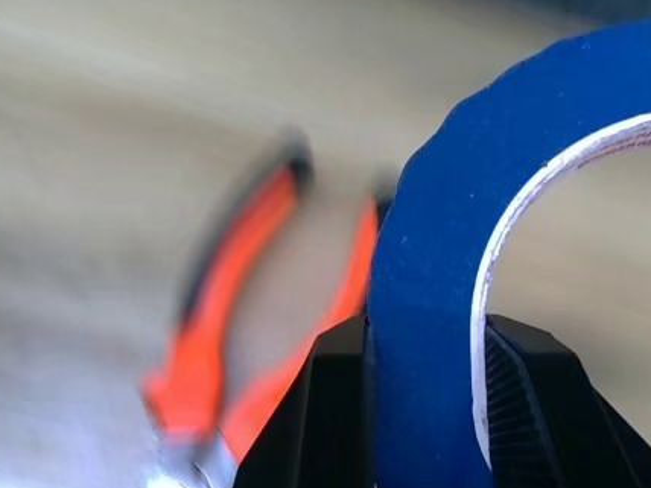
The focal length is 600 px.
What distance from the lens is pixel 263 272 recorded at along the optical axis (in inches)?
7.80

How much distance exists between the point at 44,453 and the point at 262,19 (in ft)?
0.588

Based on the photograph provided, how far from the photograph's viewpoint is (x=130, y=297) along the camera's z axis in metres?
0.187

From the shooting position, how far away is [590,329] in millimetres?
208

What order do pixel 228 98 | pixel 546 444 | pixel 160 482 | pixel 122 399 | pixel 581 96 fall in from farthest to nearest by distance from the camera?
pixel 228 98, pixel 122 399, pixel 160 482, pixel 581 96, pixel 546 444

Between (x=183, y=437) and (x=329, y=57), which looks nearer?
(x=183, y=437)

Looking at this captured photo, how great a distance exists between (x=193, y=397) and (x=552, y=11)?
0.231 metres

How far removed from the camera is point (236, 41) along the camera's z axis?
242mm

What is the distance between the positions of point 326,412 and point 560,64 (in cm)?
7.4

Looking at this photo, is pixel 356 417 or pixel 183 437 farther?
pixel 183 437

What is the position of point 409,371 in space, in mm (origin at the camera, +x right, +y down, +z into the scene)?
(13, 20, 92)

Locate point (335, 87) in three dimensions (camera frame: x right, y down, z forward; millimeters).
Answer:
(4, -61, 241)

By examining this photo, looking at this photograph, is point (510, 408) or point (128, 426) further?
point (128, 426)

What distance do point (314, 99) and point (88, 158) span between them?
0.085 m

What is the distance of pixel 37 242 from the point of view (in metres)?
0.190

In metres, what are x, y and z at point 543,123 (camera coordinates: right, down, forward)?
(0.037, -0.021, 0.102)

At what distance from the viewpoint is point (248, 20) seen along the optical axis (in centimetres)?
24.9

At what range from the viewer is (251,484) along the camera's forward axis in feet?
0.208

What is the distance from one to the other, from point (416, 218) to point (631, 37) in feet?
0.161

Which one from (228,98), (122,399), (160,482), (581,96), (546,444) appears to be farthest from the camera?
(228,98)

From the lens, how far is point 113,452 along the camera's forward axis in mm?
166

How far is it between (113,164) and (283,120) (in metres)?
0.063

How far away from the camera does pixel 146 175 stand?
0.207m
